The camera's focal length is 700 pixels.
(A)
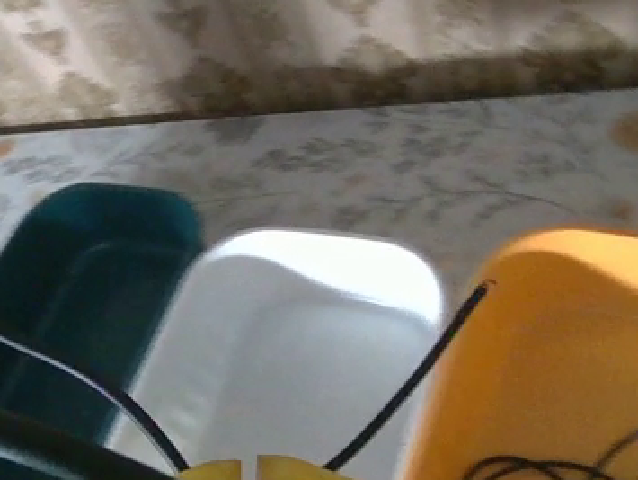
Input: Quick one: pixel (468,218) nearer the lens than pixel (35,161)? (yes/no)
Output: yes
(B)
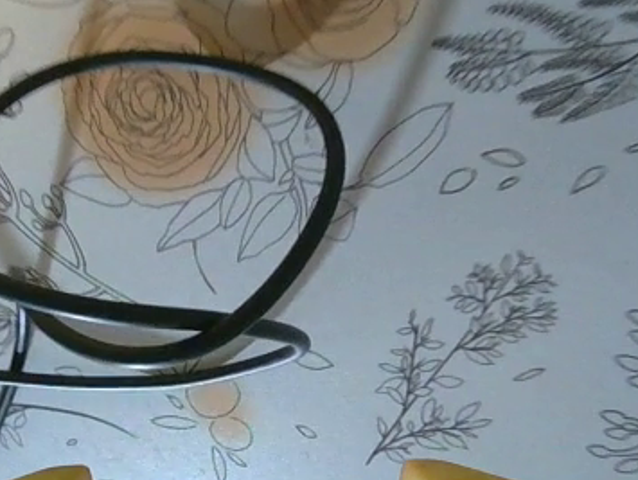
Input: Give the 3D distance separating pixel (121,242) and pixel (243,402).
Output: Roughly 0.044 metres.
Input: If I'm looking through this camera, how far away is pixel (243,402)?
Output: 0.152 metres, roughly.
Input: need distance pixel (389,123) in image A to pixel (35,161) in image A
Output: 0.346 metres or so.
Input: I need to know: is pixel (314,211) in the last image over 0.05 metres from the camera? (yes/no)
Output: yes
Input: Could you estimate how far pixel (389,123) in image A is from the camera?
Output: Its depth is about 0.556 metres.
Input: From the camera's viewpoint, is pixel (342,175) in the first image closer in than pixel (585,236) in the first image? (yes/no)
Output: no
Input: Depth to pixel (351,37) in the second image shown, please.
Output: Looks like 0.124 metres.
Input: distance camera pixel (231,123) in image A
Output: Roughly 0.608 metres.
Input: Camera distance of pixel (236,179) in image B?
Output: Around 0.136 metres.
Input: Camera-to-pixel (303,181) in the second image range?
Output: About 0.134 metres from the camera.
